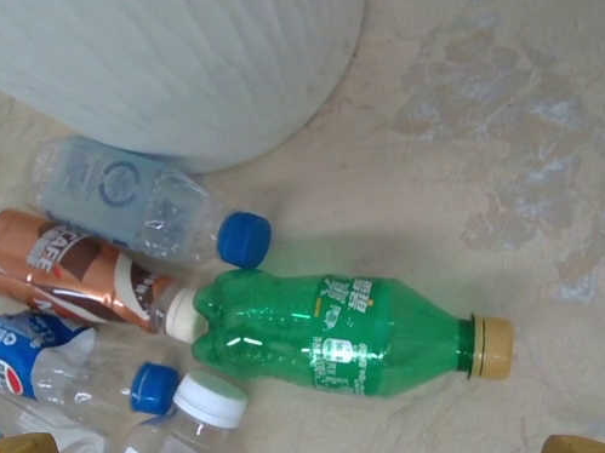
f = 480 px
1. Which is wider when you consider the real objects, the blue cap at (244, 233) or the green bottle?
The green bottle.
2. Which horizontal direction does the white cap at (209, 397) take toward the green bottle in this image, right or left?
Right.
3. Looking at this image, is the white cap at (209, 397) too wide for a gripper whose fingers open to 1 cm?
Yep.
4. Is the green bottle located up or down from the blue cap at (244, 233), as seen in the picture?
Down.
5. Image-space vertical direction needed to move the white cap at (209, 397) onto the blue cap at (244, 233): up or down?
Up.
